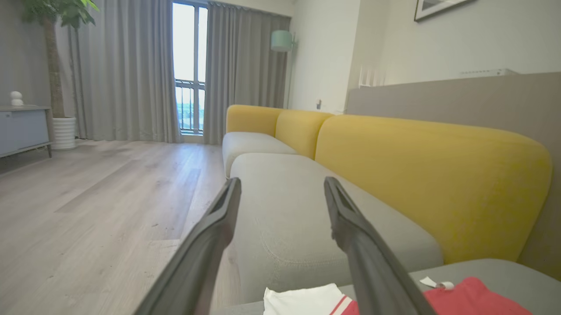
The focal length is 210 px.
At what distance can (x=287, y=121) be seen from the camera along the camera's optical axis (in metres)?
2.229

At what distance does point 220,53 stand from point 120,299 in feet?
10.590

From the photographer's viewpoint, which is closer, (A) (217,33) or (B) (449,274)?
(B) (449,274)

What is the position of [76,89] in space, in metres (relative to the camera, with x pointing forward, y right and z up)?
(2.688, -2.679, 1.018)

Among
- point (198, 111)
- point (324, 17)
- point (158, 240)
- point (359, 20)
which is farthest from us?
point (198, 111)

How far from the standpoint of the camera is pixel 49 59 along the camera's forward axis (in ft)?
6.689

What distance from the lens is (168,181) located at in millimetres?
1740

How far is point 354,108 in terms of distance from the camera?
1.690m

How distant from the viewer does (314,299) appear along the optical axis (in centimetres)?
34.6

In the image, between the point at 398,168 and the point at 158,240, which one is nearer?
the point at 398,168

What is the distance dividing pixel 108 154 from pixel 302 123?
213.9cm

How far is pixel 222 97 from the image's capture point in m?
3.259

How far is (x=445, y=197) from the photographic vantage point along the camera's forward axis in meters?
0.671

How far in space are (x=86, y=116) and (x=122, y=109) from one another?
0.465 m

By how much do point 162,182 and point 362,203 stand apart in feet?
5.091

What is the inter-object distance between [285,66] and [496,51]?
2787 mm

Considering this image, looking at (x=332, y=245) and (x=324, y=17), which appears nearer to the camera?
(x=332, y=245)

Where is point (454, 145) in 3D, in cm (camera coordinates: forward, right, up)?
(67.0, 55.6, 7.0)

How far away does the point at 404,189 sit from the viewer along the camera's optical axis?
817mm

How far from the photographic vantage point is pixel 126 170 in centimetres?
186.2

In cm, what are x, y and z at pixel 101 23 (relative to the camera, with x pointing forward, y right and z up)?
(261.4, -230.3, 185.0)

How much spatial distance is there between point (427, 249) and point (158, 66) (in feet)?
11.695

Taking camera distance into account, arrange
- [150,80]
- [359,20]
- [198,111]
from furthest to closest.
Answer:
[198,111]
[150,80]
[359,20]
